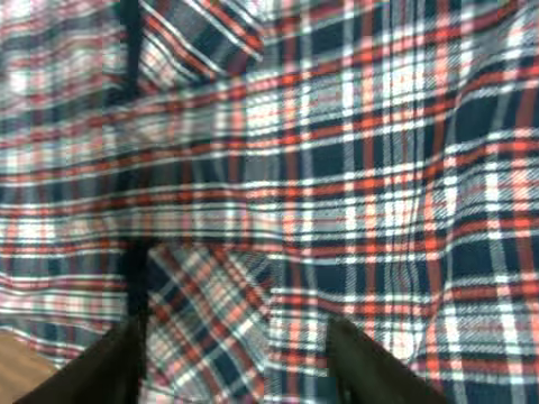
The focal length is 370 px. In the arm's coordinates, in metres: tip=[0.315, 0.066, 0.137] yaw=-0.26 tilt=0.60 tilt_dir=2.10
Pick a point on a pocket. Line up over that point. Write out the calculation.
Pocket: at (207, 314)
Where the gripper would land: (344, 253)
Gap right in the picture ≈ -0.099 m
Gap up in the picture ≈ -0.053 m
Picture right, in the arm's axes = (cos(yaw), sin(yaw)) = (cos(-0.26), sin(-0.26)) = (0.966, -0.257)
Picture up, in the arm's axes = (-sin(yaw), cos(yaw)) = (0.257, 0.966)
Move = gap right × picture right + gap up × picture up = -0.099 × (0.966, -0.257) + (-0.053) × (0.257, 0.966) = (-0.109, -0.026) m
New position = tip + move = (0.315, 0.066) + (-0.109, -0.026) = (0.206, 0.040) m
Distance to move = √((-0.109)² + (-0.026)²) = 0.112 m
Lined up before the move (within 0.02 m)? 0.112 ≥ 0.02, so no
